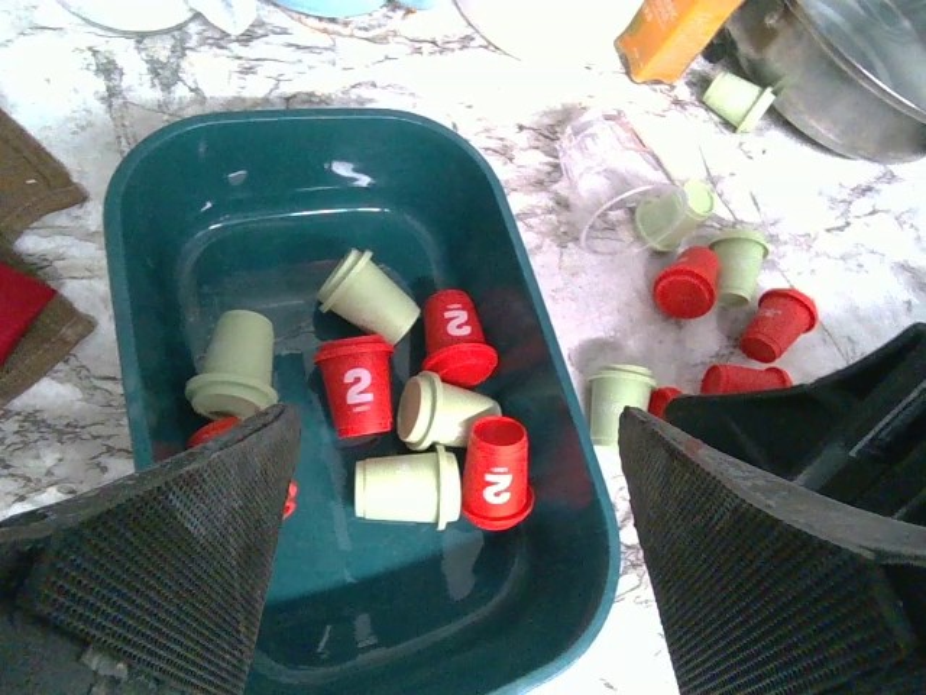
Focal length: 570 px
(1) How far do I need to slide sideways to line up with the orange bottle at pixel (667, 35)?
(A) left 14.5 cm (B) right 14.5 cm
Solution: (B)
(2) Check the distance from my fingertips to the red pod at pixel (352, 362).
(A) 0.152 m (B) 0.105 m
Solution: (B)
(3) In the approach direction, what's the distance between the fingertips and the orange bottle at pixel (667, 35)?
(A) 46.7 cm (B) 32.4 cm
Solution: (B)
